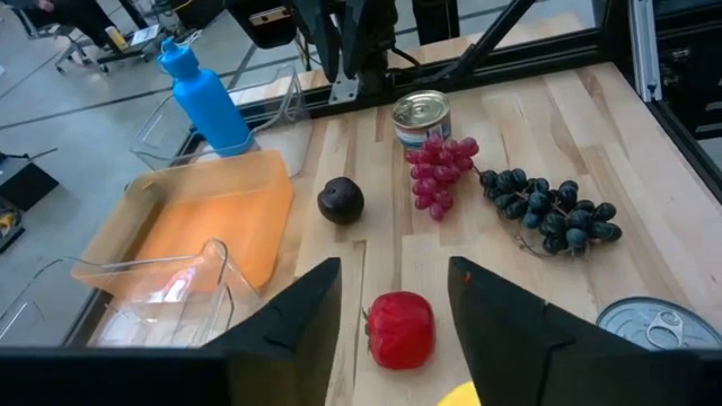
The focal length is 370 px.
Prompt: Is a finger opening of 0.98 inches too small for the dark fruit at column 340, row 199? Reply YES or NO.
Response: YES

Prompt: Would getting the bottle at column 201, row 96 to the red fruit at column 399, row 320 involve moving it closer to the camera or farther from the camera?
Response: closer

Prompt: Given the bottle, is the red fruit at column 399, row 320 left or right of it in the image?
Response: right

Prompt: Does the red fruit at column 399, row 320 measure over 3 inches across? Reply YES or NO.
Response: NO

